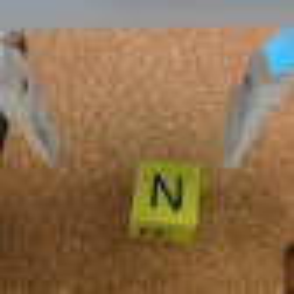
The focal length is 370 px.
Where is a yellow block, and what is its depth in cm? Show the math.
Pixel: (166, 201)
Edge pixels: (136, 198), (198, 206)
Size in pixels = sqrt((198 - 136)^2 + (206 - 198)^2) = 63 px
True size: about 3.3 cm
Distance = focal length * true size / size in pixels = 370 * 3.3 / 63 = 19.4 cm
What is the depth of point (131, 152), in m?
0.243
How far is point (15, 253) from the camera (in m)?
0.208
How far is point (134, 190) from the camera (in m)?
0.194
